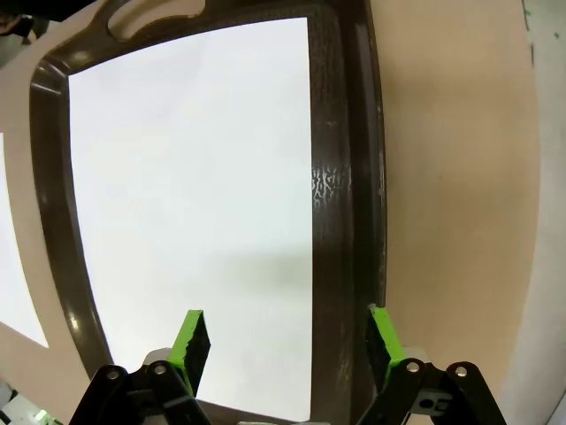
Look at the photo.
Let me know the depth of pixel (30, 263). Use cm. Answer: About 30.7 cm
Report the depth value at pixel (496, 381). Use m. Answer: About 0.173 m
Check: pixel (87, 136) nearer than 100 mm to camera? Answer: No
